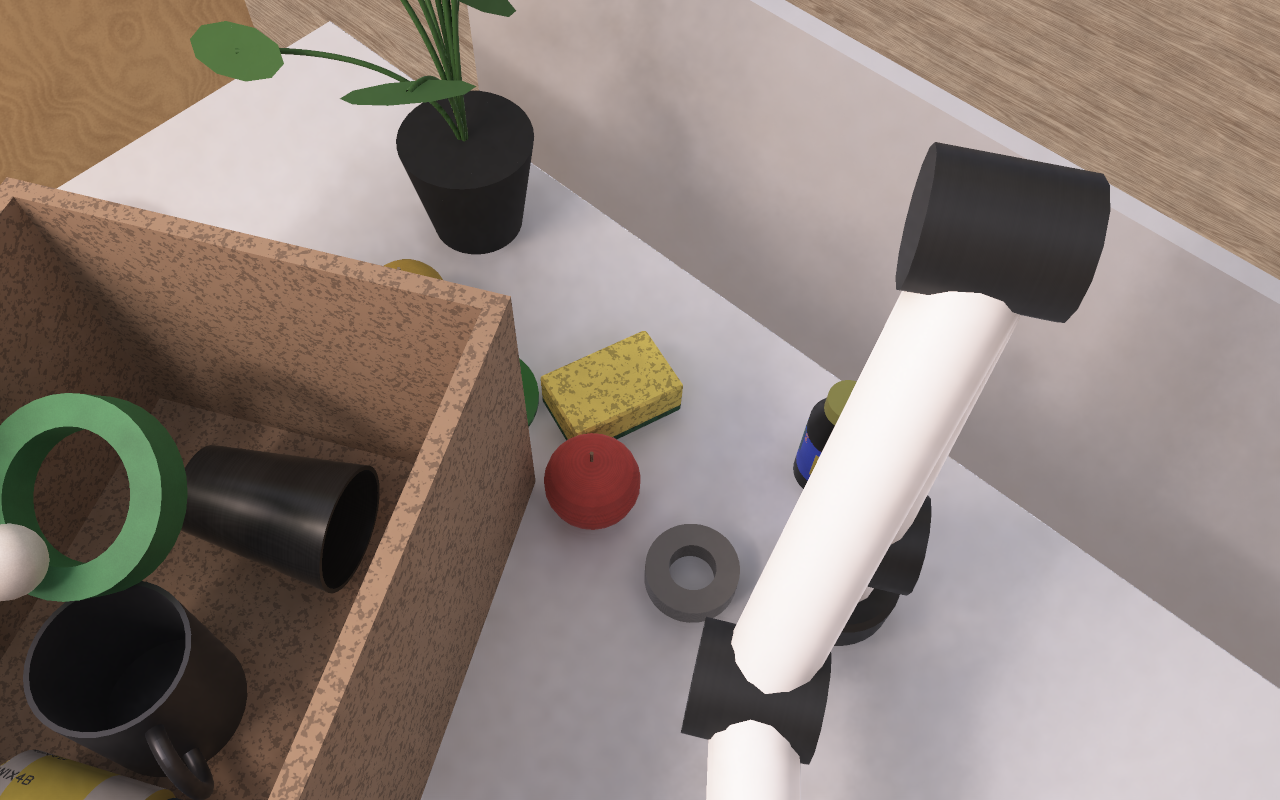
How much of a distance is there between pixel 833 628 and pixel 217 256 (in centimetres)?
38.6

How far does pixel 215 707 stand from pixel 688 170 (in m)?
0.684

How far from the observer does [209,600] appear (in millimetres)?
674

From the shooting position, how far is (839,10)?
2000 mm

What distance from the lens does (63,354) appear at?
25.15 inches

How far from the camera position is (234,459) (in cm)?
64.8

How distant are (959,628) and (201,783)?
47.5 cm

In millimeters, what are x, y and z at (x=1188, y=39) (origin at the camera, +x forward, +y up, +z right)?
(1983, 704, 1071)

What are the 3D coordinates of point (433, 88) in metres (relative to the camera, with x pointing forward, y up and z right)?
(0.672, 0.206, -0.137)

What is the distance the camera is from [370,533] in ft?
2.284

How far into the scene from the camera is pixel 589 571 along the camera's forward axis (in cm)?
69.5

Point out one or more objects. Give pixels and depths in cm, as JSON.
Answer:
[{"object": "cup", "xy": [284, 511], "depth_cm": 62.3}]

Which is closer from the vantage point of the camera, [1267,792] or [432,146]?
[1267,792]

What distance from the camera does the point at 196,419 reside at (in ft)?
2.443

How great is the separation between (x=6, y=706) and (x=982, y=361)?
615mm

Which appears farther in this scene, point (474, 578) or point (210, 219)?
point (210, 219)

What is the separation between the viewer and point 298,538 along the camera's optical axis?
62.0 cm

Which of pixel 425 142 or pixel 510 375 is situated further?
pixel 425 142
